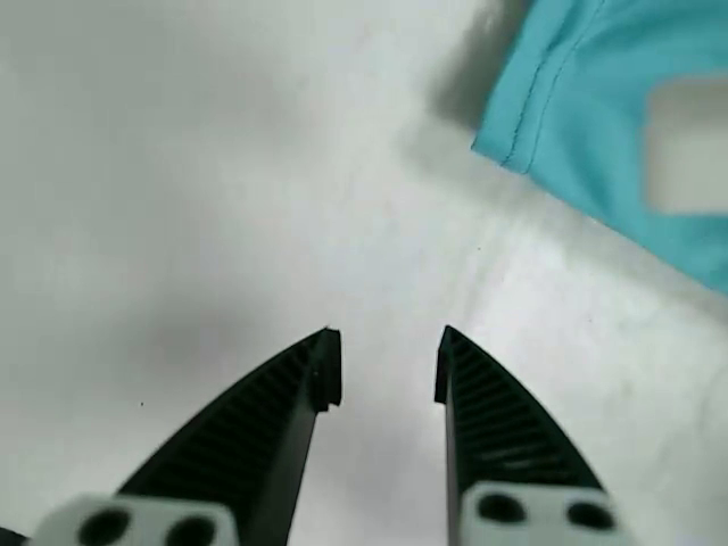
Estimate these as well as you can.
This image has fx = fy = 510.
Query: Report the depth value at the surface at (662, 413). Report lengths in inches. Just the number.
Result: 8.1
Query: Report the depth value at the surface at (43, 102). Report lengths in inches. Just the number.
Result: 7.7
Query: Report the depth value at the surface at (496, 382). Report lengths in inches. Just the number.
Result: 4.3
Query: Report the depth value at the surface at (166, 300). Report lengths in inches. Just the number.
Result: 8.3
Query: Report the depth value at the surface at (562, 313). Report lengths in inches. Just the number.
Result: 7.8
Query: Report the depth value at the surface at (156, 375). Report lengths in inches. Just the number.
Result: 8.7
